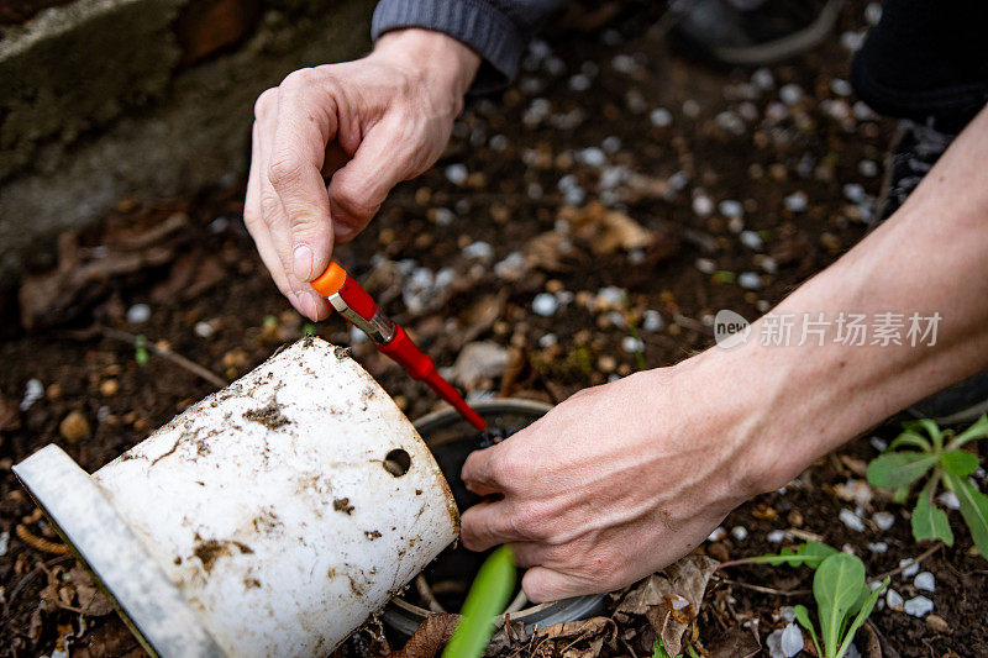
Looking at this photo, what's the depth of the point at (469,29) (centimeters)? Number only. 45.8
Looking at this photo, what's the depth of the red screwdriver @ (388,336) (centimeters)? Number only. 38.9
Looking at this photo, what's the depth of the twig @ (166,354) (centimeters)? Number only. 53.2
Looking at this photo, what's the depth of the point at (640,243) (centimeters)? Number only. 58.7
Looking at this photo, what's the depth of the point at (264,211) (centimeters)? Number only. 39.8
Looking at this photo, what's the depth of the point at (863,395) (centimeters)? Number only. 34.2
